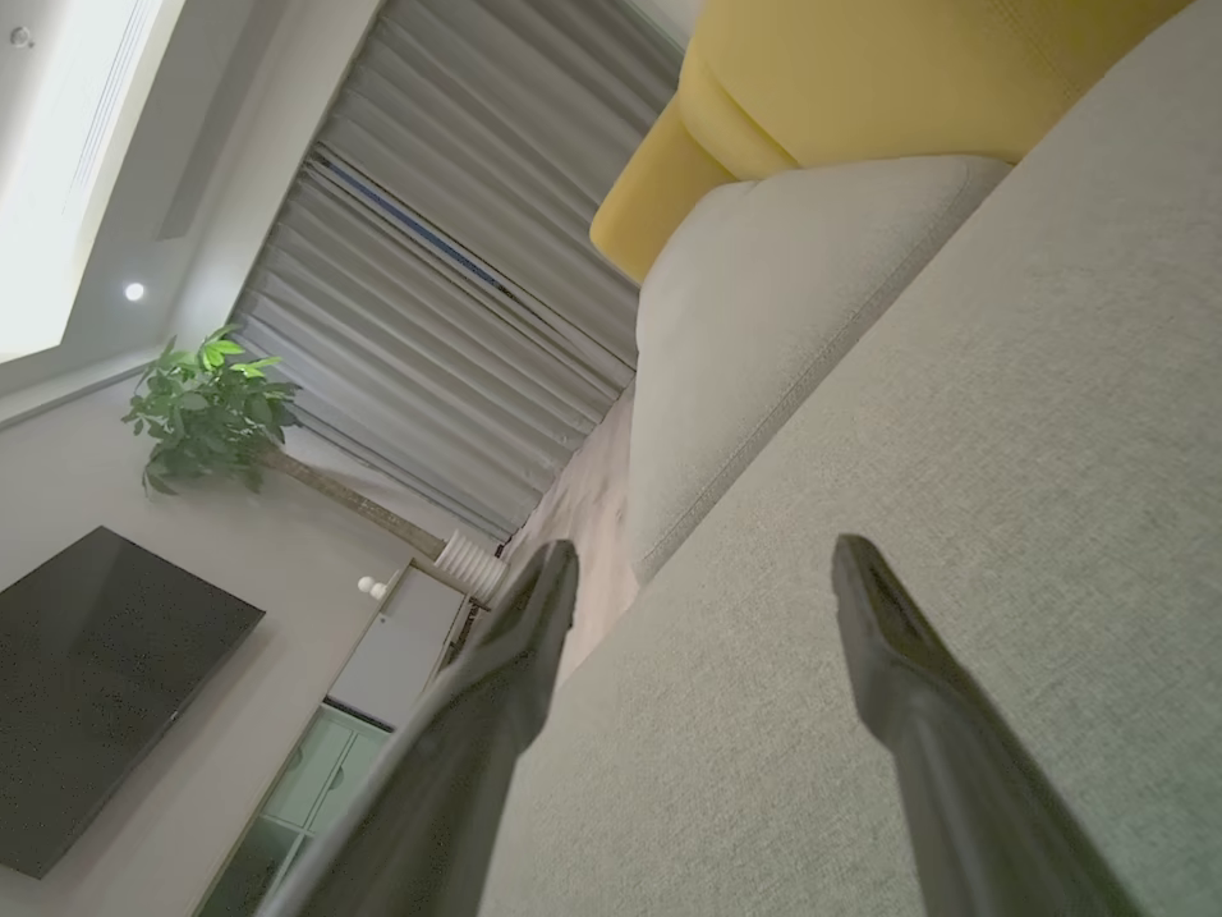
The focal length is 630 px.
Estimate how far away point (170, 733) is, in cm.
222.2
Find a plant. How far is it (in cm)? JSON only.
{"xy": [205, 406], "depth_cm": 285.6}
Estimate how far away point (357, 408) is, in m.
3.84
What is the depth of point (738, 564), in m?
0.36
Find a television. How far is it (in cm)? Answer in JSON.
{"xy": [44, 701], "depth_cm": 194.1}
